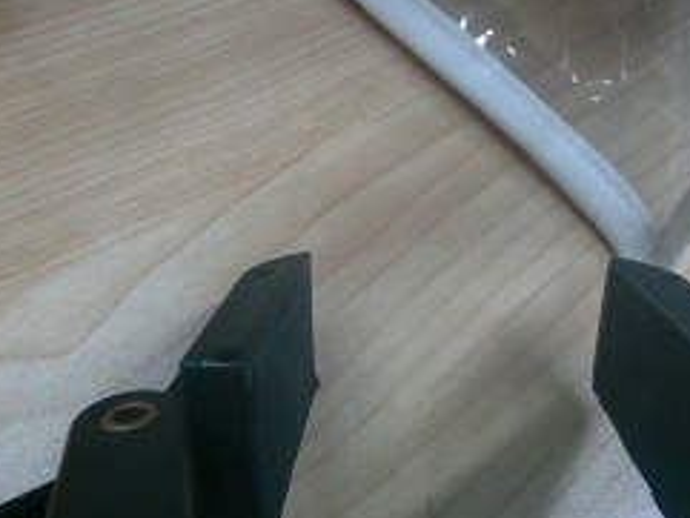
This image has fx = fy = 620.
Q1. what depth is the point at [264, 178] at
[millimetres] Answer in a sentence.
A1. In this image, the depth of the point at [264, 178] is roughly 129 mm.

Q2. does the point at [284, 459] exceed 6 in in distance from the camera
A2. no

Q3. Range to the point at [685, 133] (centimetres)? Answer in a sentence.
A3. Along the camera's viewing axis, the point at [685, 133] is 14.0 cm out.

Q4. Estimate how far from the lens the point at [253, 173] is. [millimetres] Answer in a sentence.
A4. The point at [253, 173] has a depth from the camera of 130 mm.

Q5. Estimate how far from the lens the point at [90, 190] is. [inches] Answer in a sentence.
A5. From the viewpoint of this photo, the point at [90, 190] is 5.0 in away.

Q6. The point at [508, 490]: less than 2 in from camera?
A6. no

